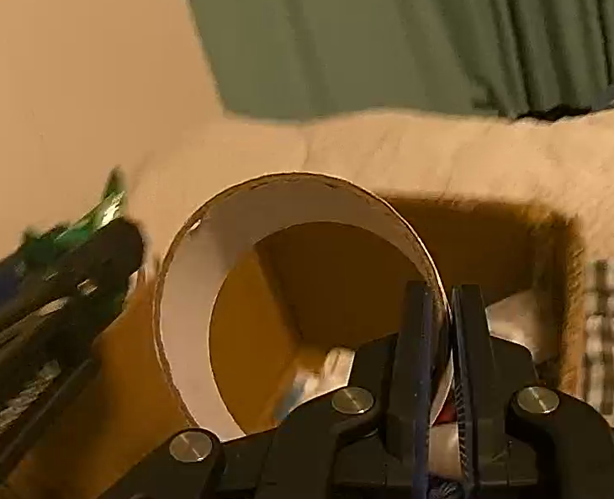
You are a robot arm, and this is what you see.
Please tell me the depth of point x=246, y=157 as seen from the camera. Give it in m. 0.71 m
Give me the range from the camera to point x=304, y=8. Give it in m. 1.13 m
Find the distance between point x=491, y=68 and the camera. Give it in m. 1.84 m
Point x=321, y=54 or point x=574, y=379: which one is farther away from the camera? point x=321, y=54
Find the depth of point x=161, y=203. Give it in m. 0.68 m
